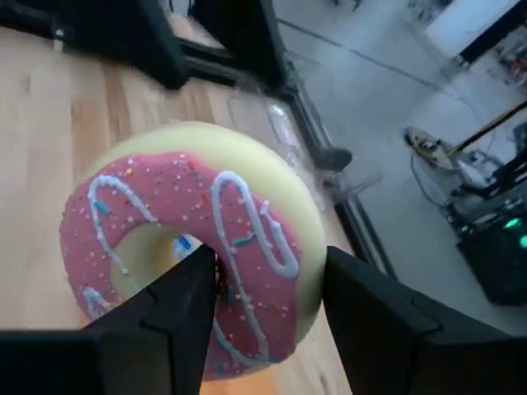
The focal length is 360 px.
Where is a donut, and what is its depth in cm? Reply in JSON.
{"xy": [189, 180], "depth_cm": 9.1}
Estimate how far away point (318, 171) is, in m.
0.63
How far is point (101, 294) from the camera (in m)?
0.11
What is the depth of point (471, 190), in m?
3.12
